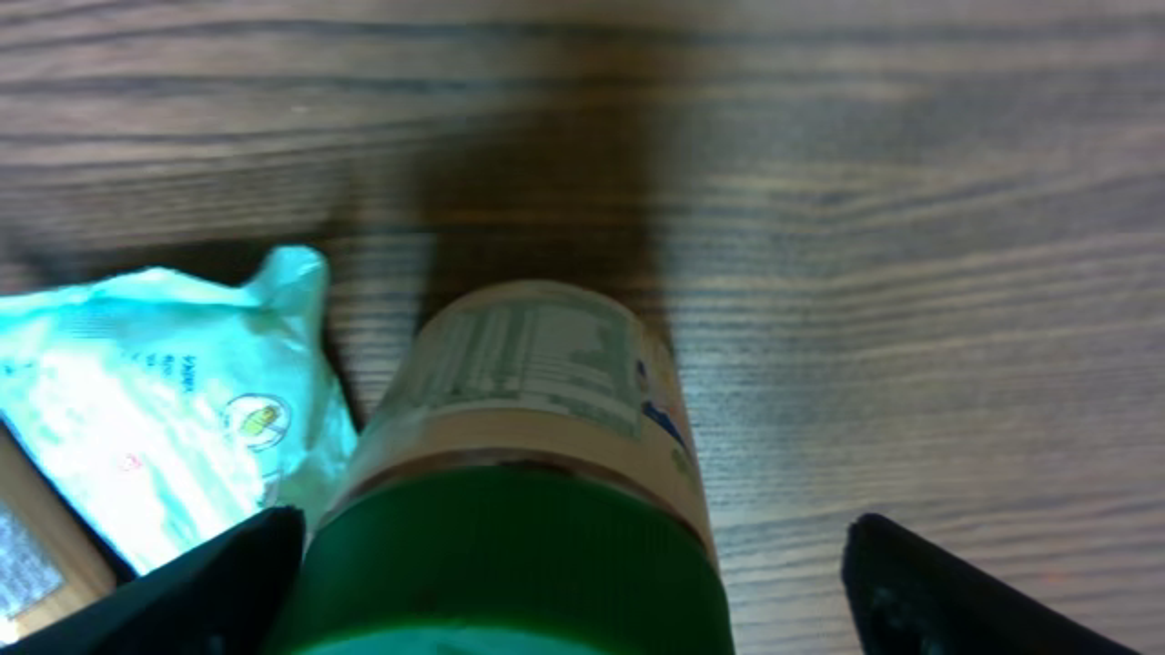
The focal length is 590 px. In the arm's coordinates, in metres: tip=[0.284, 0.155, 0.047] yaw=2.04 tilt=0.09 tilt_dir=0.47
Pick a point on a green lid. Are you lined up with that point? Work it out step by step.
Green lid: at (519, 554)
Going straight down, the gripper lands at: (578, 359)
Error right in the picture ≈ -0.006 m
Error up in the picture ≈ 0.024 m, after correcting for the viewing angle (in raw pixels, the point is below the landing spot)
Picture right, in the arm's axes = (cos(yaw), sin(yaw)) = (cos(2.04), sin(2.04)) = (-0.452, 0.892)
Picture up, in the arm's axes = (-sin(yaw), cos(yaw)) = (-0.892, -0.452)
Move = error right × picture right + error up × picture up = -0.006 × (-0.452, 0.892) + 0.024 × (-0.892, -0.452) = (-0.019, -0.016) m
New position = tip + move = (0.284, 0.155) + (-0.019, -0.016) = (0.265, 0.139) m
Distance to move = √((-0.019)² + (-0.016)²) = 0.025 m
Lined up (within 0.02 m)? 0.025 ≥ 0.02, so no
